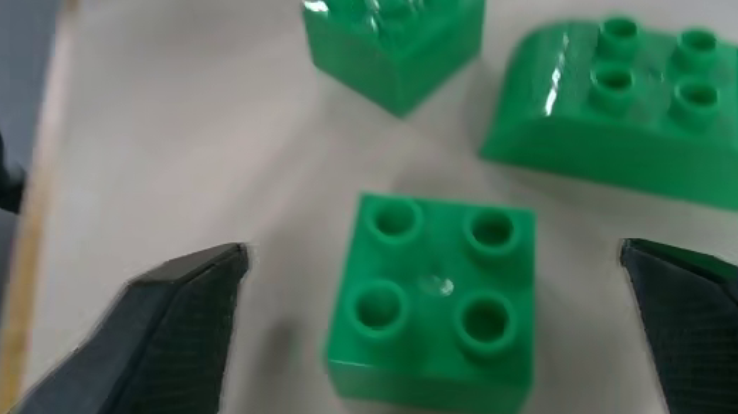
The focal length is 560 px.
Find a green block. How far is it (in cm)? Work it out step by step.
Pixel: (433, 322)
Opposite edges: (424, 408), (447, 202)
Span in the image = √((447 − 424)² + (408 − 202)²) = 207 px
True span ≈ 3.5 cm
Depth = focal length × true span / span in the image = 560 × 3.5 / 207 = 9.5 cm
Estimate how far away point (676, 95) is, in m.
0.11
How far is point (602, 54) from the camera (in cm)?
12.0
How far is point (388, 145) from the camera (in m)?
0.14
